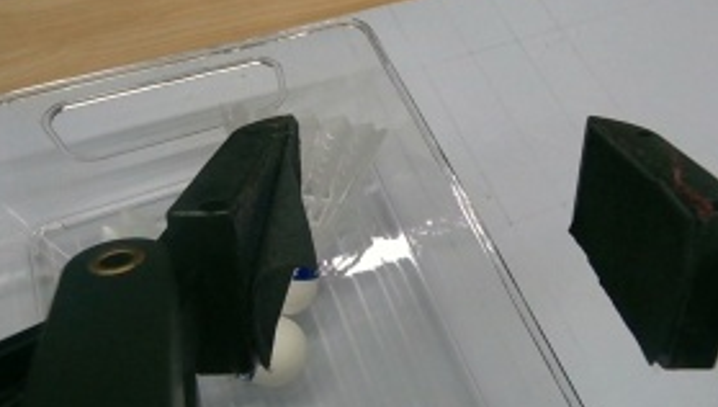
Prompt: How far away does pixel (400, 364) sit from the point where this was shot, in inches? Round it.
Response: 9 inches

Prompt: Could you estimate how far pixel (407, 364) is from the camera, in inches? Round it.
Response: 9 inches

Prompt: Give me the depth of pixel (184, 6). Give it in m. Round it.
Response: 0.34 metres

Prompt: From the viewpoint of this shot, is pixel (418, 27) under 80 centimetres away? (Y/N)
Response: Y

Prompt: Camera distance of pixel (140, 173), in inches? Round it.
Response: 10 inches

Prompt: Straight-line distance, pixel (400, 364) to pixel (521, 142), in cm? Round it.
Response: 13 centimetres

